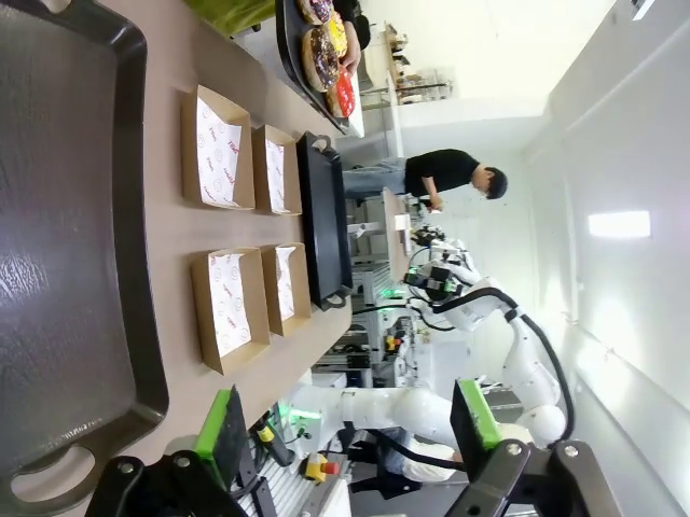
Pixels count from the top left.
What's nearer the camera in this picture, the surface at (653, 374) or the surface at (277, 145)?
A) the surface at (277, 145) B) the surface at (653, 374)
A)

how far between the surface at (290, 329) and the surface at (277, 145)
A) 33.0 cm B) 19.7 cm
A)

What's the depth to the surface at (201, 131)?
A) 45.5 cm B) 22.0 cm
A)

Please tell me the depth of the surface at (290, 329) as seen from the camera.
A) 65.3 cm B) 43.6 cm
A)

